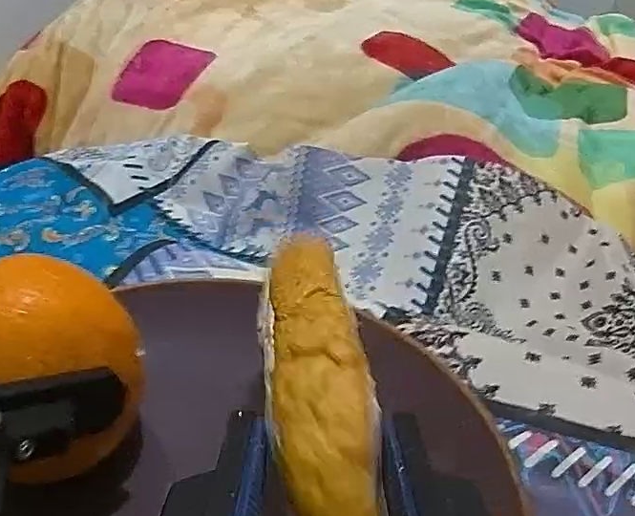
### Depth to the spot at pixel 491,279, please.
0.319 meters

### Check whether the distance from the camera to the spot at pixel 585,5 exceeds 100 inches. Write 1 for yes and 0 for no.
0

